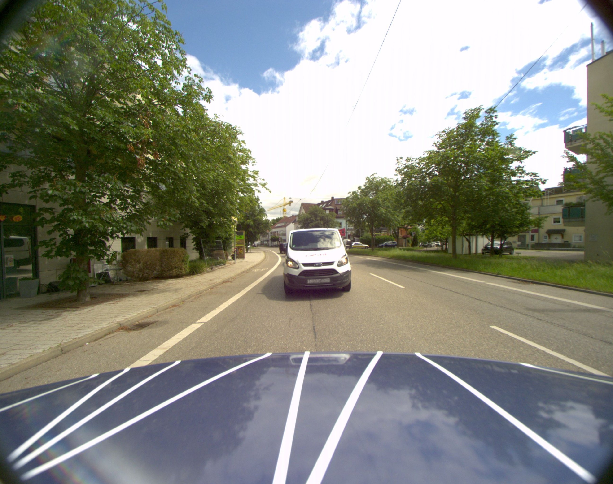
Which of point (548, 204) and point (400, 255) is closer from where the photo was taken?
point (400, 255)

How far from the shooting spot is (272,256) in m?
27.6

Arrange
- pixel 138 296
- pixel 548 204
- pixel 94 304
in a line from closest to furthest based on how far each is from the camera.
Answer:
1. pixel 94 304
2. pixel 138 296
3. pixel 548 204

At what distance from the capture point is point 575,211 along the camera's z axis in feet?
52.2

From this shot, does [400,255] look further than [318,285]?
Yes

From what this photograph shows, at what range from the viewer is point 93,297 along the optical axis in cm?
730

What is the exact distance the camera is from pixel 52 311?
5815 millimetres

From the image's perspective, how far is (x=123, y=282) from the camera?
9.99 m

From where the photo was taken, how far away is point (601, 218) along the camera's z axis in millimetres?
12760

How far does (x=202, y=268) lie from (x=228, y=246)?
7.30 metres

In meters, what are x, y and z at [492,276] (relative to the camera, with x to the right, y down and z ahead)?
(7.88, 1.39, 9.17)

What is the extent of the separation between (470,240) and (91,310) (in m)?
25.0

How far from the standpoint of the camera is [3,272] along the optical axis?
21.0 ft

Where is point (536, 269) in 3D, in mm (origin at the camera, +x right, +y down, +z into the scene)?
(9744, 1062, 9190)

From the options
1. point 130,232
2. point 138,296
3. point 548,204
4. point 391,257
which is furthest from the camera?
point 548,204

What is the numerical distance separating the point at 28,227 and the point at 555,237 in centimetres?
5540

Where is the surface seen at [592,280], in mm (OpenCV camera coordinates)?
(9355, 1177, 7069)

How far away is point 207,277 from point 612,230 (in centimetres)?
2295

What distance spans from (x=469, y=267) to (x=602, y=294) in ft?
16.2

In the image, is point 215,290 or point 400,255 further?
point 400,255

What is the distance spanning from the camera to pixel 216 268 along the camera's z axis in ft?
50.6

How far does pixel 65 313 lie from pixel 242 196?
31.2 ft

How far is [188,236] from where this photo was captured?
13.2 meters
